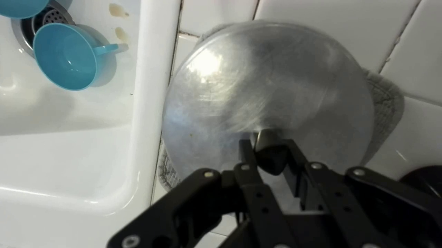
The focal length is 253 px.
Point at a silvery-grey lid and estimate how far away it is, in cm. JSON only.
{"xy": [277, 79], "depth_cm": 16.3}
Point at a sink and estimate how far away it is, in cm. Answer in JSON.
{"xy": [151, 104], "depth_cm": 23.4}
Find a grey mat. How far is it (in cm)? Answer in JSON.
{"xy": [386, 107], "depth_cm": 20.5}
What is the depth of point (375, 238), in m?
0.07
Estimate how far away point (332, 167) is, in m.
0.19
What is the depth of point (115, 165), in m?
0.37
